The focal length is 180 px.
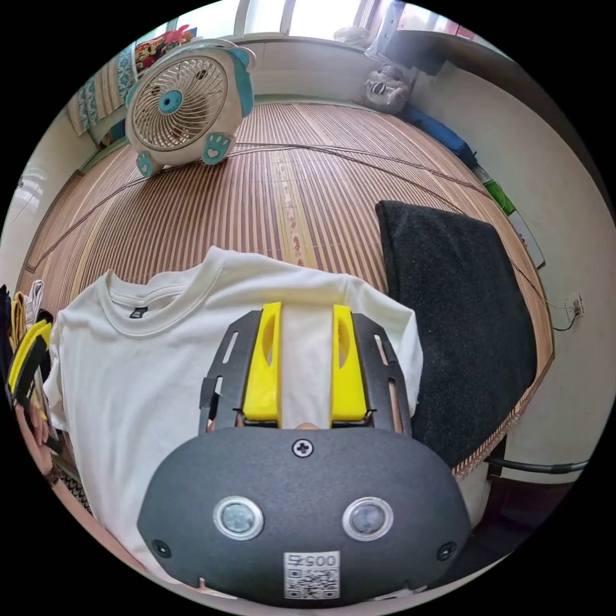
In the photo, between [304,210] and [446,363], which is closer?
[446,363]

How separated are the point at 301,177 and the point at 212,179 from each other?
179 mm

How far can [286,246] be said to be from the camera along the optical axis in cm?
23.0

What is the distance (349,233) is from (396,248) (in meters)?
0.087

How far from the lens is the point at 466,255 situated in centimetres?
20.5

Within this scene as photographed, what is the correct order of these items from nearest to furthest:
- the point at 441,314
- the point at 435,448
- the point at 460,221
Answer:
1. the point at 435,448
2. the point at 441,314
3. the point at 460,221

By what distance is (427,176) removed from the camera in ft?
1.195

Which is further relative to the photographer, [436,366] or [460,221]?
[460,221]

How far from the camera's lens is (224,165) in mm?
285

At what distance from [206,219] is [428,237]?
325 mm

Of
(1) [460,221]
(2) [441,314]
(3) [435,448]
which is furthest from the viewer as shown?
(1) [460,221]

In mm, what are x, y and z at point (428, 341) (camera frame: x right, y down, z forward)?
(124, 32, 163)

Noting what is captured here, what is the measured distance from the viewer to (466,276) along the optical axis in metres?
0.198

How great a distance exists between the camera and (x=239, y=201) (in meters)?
0.250

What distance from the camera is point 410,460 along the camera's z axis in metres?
0.038

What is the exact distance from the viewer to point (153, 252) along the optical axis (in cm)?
20.7

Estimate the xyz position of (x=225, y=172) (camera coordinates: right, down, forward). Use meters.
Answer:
(-0.170, -0.281, 0.276)

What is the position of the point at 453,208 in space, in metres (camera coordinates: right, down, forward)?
(0.367, -0.262, 0.323)

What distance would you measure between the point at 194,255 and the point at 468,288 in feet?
1.277

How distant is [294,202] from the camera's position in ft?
0.843

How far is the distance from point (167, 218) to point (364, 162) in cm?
43.1

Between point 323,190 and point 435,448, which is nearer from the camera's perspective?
point 435,448

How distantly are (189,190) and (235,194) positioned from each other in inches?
4.29
